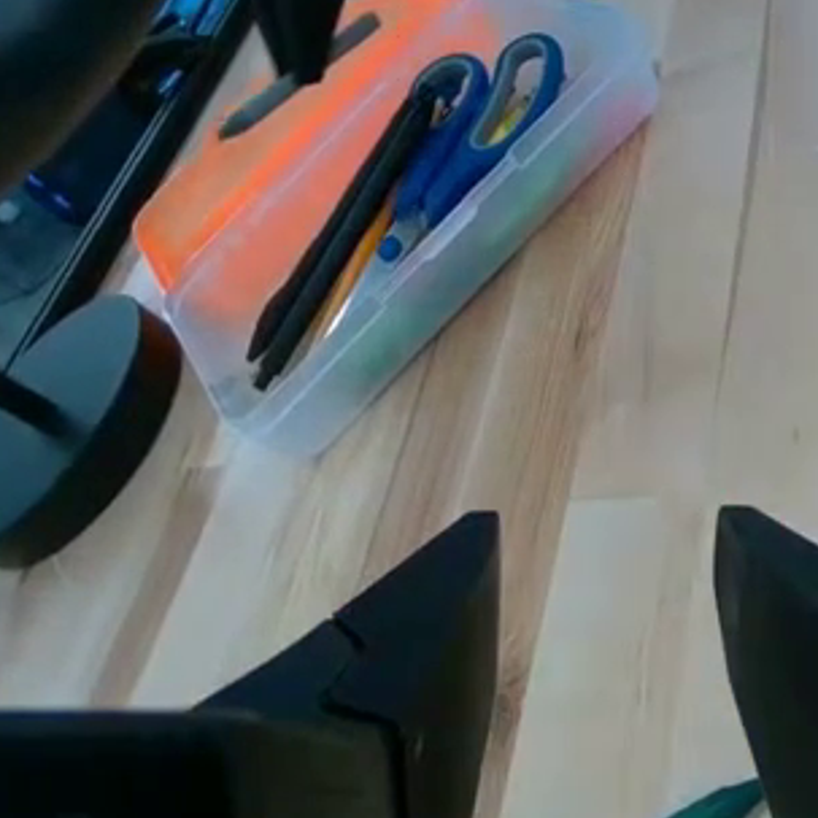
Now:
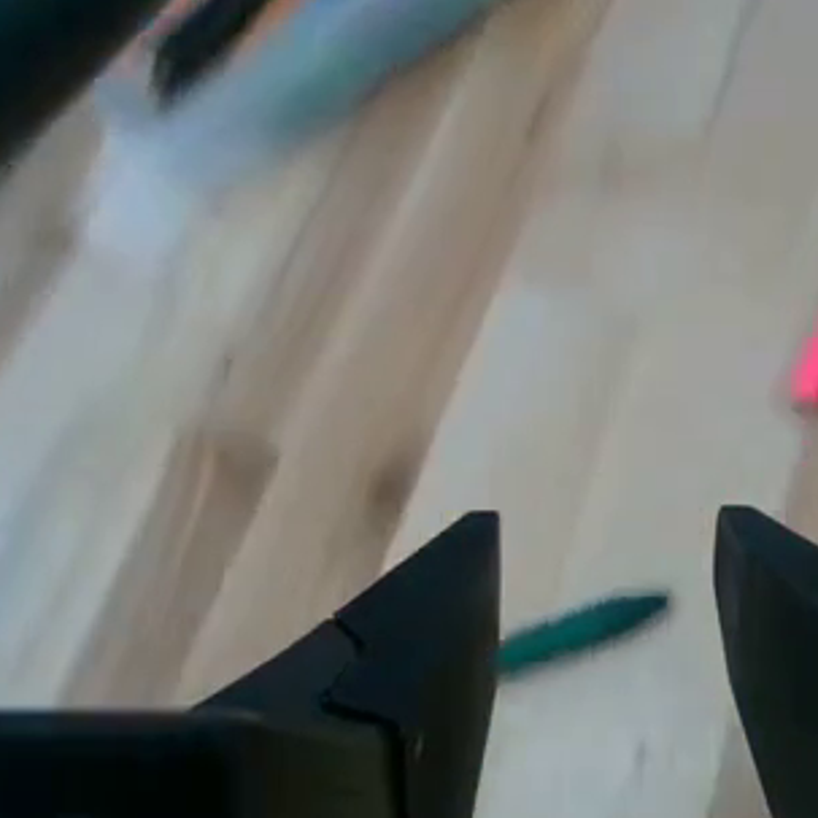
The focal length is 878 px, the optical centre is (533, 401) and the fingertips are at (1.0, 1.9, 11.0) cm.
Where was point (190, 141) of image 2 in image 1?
[288, 415]
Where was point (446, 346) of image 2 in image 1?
[531, 562]
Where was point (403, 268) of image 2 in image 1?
[483, 493]
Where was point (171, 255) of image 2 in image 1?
[287, 511]
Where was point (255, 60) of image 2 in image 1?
[329, 337]
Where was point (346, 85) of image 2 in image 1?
[409, 342]
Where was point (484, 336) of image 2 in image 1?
[562, 546]
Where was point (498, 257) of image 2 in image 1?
[564, 471]
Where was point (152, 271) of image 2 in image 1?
[273, 528]
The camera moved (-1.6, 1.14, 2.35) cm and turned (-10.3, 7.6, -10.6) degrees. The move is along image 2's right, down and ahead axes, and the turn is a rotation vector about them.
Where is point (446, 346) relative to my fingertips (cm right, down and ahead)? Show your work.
Same point in image 1: (531, 562)
Lens distortion: small
Without the rotation = (531, 562) rotated by (10.3, -7.6, 10.6) degrees = (400, 390)
Disparity in x = 400 − 446 = -46 px
Pixels from centre = 400 − 533 = -133 px
Depth = (focal length × move right − pixels from centre × move ahead) / disparity = (878 × (-1.6) − (-133) × 2.35) / (-46) = (-1404.8 − (-312.55)) / (-46) = -1092.25 / (-46) = 23.7 cm
Right of the camera = (x − centre x) × depth / focal length = (446 − 533) × 23.7 / 878 = -2.3 cm
Down from the camera = (y − centre y) × depth / focal length = (346 − 401) × 23.7 / 878 = -1.5 cm
From the fingertips = (right, down, depth) − fingertips = (-2.3, -1.5, 23.7) − (1.0, 1.9, 11.0) = (-3.3, -3.4, 12.7) cm
If I closed now, would that point be between the fingertips? no
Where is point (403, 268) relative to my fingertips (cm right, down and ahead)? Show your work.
Same point in image 1: (483, 493)
Lens distortion: small
Without the rotation = (483, 493) rotated by (10.3, -7.6, 10.6) degrees = (363, 314)
Disparity in y = 314 − 268 = 46 px
Pixels from centre = 314 − 401 = -87 px
Depth = (focal length × move down − pixels from centre × move ahead) / disparity = (878 × 1.14 − (-87) × 2.35) / 46 = (1000.92 − (-204.45)) / 46 = 1205.37 / 46 = 26.2 cm
Right of the camera = (x − centre x) × depth / focal length = (403 − 533) × 26.2 / 878 = -3.9 cm
Down from the camera = (y − centre y) × depth / focal length = (268 − 401) × 26.2 / 878 = -4.0 cm
From the fingertips = (right, down, depth) − fingertips = (-3.9, -4.0, 26.2) − (1.0, 1.9, 11.0) = (-4.9, -5.9, 15.2) cm
If I closed now, would that point be between the fingertips? no
